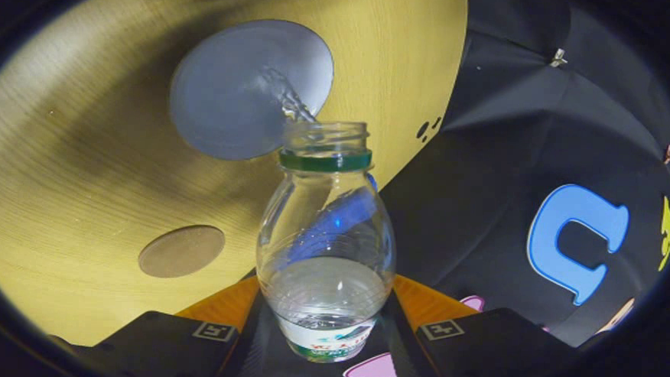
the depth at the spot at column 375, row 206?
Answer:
~9.8 cm
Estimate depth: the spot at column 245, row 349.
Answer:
~6.6 cm
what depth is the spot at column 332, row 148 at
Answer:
~8.6 cm
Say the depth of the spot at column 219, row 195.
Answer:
~17.6 cm
